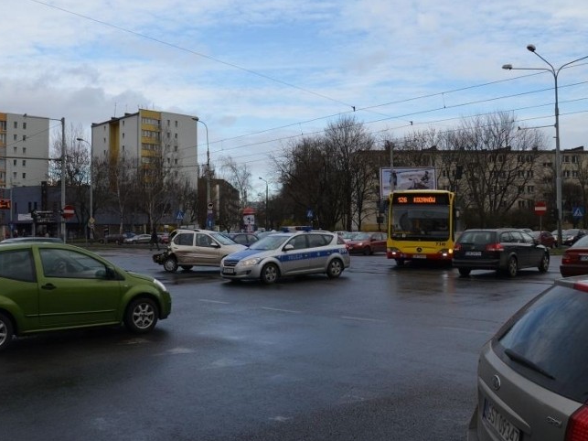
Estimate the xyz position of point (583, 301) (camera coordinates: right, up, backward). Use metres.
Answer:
(1.40, -0.39, -3.00)

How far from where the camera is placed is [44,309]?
8476mm

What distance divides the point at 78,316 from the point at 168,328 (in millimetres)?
1777

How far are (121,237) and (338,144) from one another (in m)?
28.1

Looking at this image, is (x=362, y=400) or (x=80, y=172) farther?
(x=80, y=172)

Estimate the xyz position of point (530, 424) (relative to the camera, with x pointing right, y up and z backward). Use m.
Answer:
(1.03, -0.88, -2.68)

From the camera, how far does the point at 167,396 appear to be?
241 inches

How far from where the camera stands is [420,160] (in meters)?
67.6

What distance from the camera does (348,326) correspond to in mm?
10493

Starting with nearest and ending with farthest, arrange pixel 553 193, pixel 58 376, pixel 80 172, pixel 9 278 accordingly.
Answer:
pixel 58 376 < pixel 9 278 < pixel 80 172 < pixel 553 193

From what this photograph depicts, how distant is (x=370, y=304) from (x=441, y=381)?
263 inches

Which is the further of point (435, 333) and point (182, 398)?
point (435, 333)

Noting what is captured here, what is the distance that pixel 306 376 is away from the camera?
22.9ft

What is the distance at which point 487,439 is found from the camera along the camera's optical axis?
10.4 ft

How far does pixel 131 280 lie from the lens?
9.57 metres

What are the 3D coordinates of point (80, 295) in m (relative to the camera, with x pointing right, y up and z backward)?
(-3.17, -1.11, -8.82)

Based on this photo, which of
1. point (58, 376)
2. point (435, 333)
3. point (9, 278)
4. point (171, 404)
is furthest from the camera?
point (435, 333)

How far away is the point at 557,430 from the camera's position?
2.50 m

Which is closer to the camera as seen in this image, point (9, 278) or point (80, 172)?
point (9, 278)

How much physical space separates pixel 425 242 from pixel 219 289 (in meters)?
10.7

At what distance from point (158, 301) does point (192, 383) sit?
3.39m

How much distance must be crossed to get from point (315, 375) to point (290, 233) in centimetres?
1257

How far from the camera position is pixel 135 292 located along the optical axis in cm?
948
